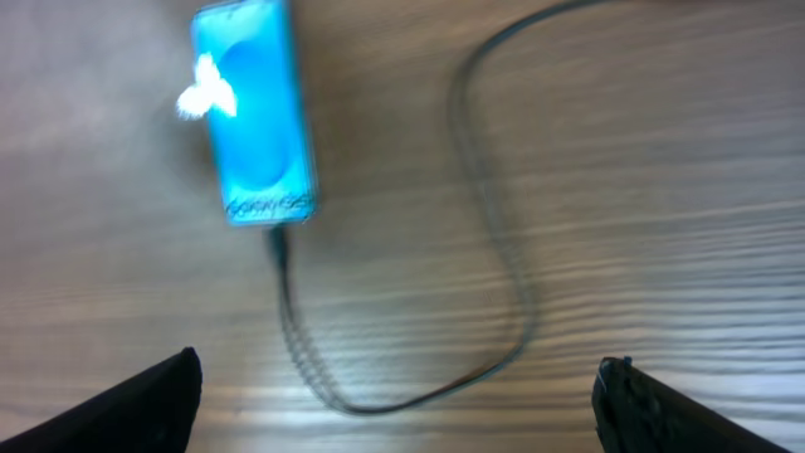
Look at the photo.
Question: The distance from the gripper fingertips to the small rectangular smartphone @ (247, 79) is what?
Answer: Roughly 0.242 metres

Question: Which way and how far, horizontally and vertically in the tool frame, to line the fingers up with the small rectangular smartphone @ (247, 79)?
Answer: Left: 0.102 metres; up: 0.047 metres

